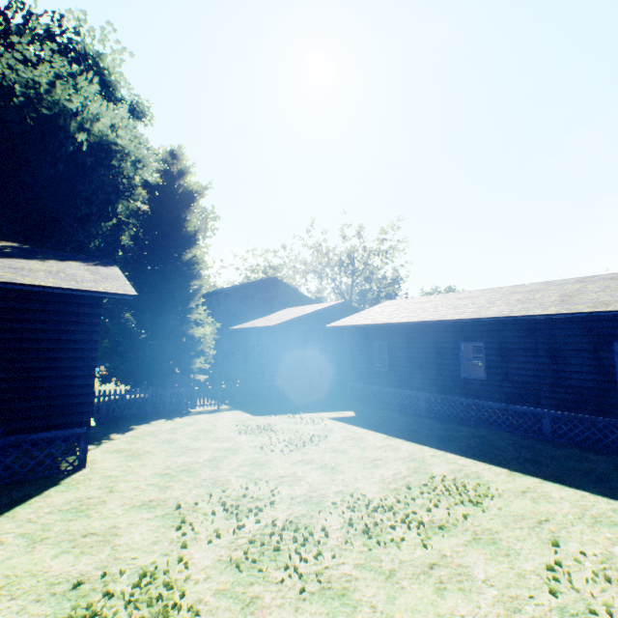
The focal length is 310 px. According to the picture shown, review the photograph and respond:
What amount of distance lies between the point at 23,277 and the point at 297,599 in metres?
8.23

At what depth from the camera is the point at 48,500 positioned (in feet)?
20.9

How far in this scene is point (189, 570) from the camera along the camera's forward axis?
4.49 m

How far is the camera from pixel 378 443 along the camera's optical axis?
1052cm

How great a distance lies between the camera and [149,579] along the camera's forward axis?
4.29 meters

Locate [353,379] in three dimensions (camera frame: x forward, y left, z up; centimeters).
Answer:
(1872, -272, -424)

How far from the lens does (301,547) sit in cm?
505

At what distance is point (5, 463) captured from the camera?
7113 millimetres

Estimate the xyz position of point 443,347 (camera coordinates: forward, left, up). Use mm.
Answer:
(14547, -6342, -1796)

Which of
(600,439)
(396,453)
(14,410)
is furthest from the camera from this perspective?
(600,439)

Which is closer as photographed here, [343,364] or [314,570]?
[314,570]

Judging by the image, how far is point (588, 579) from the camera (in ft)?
14.6

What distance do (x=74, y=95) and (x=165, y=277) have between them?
10.4 m

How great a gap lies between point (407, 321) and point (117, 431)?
12.9 m

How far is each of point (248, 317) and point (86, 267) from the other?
2041 cm

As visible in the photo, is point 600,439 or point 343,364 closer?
point 600,439

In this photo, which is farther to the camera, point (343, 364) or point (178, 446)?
point (343, 364)

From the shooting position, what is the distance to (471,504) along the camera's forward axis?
257 inches

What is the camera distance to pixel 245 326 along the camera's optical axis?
72.9 feet

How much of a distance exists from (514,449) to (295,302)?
84.1 ft

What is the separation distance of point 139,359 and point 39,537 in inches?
485

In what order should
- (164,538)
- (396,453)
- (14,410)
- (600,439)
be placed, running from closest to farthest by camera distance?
1. (164,538)
2. (14,410)
3. (396,453)
4. (600,439)

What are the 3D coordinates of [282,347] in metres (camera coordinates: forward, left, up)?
(20.53, 1.76, -2.53)
